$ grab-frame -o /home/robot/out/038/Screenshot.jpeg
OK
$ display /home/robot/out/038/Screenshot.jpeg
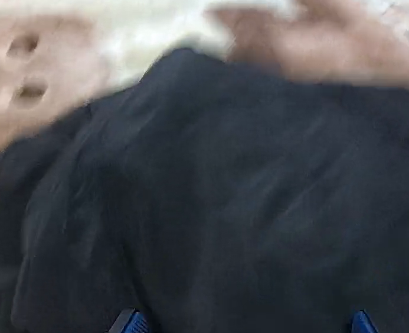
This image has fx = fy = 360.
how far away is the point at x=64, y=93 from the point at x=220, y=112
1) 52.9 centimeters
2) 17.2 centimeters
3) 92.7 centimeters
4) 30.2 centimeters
2)
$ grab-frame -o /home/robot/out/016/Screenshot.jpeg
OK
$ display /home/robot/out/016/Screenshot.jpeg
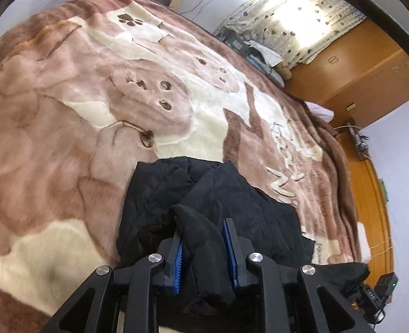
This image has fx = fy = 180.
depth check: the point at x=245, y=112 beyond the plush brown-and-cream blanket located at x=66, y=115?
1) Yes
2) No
1)
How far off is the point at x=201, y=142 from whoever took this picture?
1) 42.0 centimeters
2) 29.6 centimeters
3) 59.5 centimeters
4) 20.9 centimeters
1)
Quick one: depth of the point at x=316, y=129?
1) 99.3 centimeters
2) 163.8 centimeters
1)
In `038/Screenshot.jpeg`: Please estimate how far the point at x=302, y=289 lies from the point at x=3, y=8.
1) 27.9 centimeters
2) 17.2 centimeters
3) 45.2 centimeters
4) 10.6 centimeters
3)
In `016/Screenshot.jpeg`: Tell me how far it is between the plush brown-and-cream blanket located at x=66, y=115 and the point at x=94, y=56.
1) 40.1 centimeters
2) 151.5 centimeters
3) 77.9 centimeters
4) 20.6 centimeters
4)
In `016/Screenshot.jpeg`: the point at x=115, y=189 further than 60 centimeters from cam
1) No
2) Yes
1)
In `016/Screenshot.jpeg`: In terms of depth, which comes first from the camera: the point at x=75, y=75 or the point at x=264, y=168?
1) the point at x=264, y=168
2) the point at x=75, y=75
2)
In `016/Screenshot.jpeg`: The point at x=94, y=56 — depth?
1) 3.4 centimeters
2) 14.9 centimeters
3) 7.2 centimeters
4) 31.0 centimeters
4)
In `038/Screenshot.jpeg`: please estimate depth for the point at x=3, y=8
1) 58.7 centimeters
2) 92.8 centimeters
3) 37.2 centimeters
3)
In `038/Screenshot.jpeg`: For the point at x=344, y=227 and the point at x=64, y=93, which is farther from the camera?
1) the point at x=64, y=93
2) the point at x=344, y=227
1)
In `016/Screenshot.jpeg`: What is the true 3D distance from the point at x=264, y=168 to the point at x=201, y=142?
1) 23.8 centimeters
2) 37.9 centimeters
1)
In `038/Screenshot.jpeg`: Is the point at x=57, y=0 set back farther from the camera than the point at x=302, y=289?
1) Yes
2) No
1)
